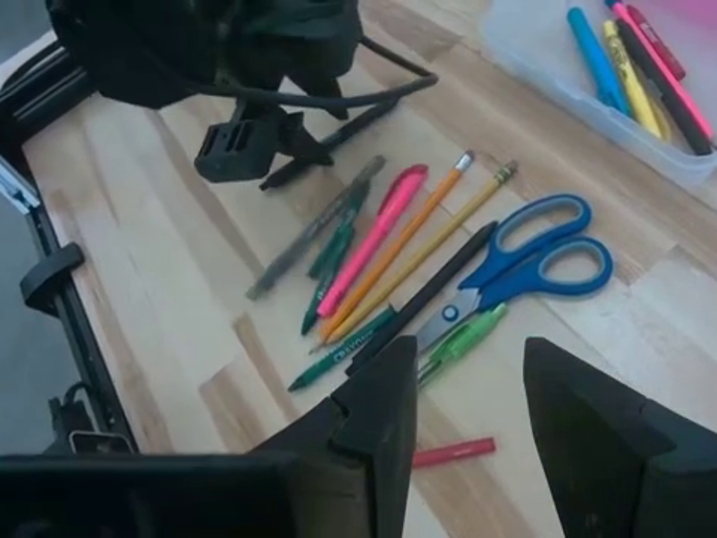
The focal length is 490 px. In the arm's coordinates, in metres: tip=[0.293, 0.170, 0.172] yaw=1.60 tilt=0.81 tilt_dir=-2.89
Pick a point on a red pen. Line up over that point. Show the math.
Red pen: pixel (472, 449)
Where the gripper would land: (520, 439)
Error right in the picture ≈ -0.027 m
Error up in the picture ≈ -0.005 m
Picture right, in the arm's axes = (cos(yaw), sin(yaw)) = (cos(1.60), sin(1.60)) = (-0.029, 1.000)
Picture up, in the arm's axes = (-sin(yaw), cos(yaw)) = (-1.000, -0.029)
Move = error right · picture right + error up · picture up = -0.027 · (-0.029, 1.000) + (-0.005) · (-1.000, -0.029) = (0.006, -0.027) m
Target = tip + move = (0.293, 0.170) + (0.006, -0.027) = (0.299, 0.143) m
Distance to move = √(0.006² + (-0.027)²) = 0.028 m
Lined up already (within 0.02 m)? 0.028 ≥ 0.02, so no
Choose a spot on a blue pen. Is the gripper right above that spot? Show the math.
Blue pen: pixel (611, 96)
Where the gripper would land: (520, 439)
Error right in the picture ≈ 0.084 m
Error up in the picture ≈ 0.234 m
Picture right, in the arm's axes = (cos(yaw), sin(yaw)) = (cos(1.60), sin(1.60)) = (-0.029, 1.000)
Picture up, in the arm's axes = (-sin(yaw), cos(yaw)) = (-1.000, -0.029)
Move = error right · picture right + error up · picture up = 0.084 · (-0.029, 1.000) + 0.234 · (-1.000, -0.029) = (-0.236, 0.077) m
Target = tip + move = (0.293, 0.170) + (-0.236, 0.077) = (0.057, 0.247) m
Distance to move = √((-0.236)² + 0.077²) = 0.248 m
Lined up (within 0.02 m)? 0.248 ≥ 0.02, so no
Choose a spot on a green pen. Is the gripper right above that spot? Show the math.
Green pen: pixel (320, 368)
Where the gripper would land: (520, 439)
Error right in the picture ≈ -0.129 m
Error up in the picture ≈ 0.048 m
Picture right, in the arm's axes = (cos(yaw), sin(yaw)) = (cos(1.60), sin(1.60)) = (-0.029, 1.000)
Picture up, in the arm's axes = (-sin(yaw), cos(yaw)) = (-1.000, -0.029)
Move = error right · picture right + error up · picture up = -0.129 · (-0.029, 1.000) + 0.048 · (-1.000, -0.029) = (-0.044, -0.130) m
Target = tip + move = (0.293, 0.170) + (-0.044, -0.130) = (0.249, 0.040) m
Distance to move = √((-0.044)² + (-0.130)²) = 0.137 m
Lined up (within 0.02 m)? 0.137 ≥ 0.02, so no
